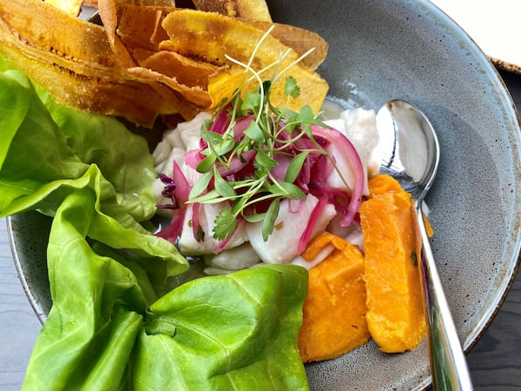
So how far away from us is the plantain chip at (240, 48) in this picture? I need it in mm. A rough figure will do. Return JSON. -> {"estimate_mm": 416}
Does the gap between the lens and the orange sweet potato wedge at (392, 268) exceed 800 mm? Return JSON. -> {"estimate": false}
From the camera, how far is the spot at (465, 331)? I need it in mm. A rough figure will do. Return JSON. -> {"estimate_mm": 369}
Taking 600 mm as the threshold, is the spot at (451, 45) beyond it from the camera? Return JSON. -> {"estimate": false}
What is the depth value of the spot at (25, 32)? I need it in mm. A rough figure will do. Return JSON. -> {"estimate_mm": 388}
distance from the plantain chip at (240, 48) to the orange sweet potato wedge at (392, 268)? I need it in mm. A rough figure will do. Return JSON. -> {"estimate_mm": 140}
